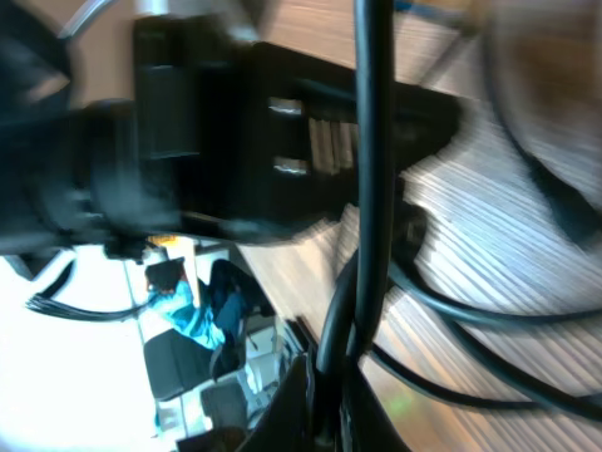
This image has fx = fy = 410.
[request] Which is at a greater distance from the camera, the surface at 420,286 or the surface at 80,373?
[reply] the surface at 80,373
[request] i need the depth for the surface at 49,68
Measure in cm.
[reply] 16.4 cm
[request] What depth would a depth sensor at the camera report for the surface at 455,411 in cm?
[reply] 25.2 cm
